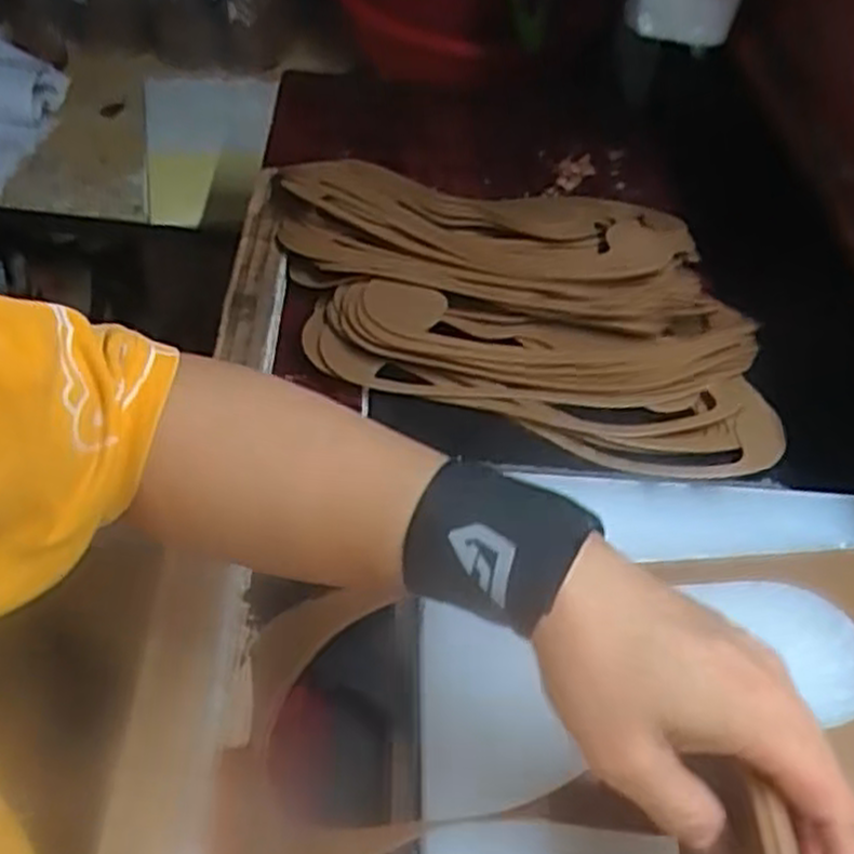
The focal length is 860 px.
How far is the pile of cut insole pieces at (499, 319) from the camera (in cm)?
60.7
